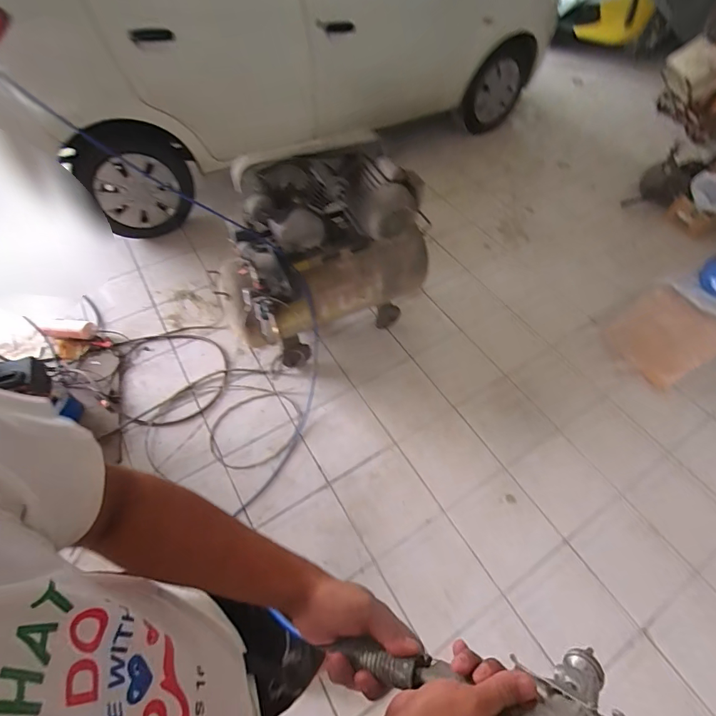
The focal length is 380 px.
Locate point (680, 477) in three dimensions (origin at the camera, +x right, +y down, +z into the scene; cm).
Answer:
(120.7, 44.6, 143.9)

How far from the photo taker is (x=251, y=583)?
398 mm

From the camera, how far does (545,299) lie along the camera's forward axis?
1867mm

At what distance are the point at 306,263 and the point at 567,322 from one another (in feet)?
4.08

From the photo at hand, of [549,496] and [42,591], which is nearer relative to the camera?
[42,591]

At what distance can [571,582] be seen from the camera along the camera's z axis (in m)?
1.23

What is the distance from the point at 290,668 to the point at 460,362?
1322 mm

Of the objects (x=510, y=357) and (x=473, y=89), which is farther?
(x=473, y=89)

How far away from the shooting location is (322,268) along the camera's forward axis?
138.8 cm

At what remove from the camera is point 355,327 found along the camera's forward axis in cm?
172.2

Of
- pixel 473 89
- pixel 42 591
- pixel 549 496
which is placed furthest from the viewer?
pixel 473 89

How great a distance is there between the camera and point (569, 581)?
1.23 metres

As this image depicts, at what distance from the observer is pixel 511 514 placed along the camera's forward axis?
4.469 feet

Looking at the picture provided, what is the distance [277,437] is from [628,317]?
1.57 metres

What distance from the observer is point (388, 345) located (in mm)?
1709

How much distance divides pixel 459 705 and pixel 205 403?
1451 millimetres

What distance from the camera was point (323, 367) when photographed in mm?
1645

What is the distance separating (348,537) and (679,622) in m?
1.02

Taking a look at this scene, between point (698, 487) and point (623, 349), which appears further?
point (623, 349)

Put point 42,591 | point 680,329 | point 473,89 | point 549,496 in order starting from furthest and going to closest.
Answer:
point 473,89 > point 680,329 > point 549,496 > point 42,591

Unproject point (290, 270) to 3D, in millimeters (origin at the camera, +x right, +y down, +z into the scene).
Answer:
(-241, -310, 1364)

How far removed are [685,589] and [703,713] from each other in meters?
0.31

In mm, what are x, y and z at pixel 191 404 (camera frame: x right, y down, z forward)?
(-663, 186, 1536)
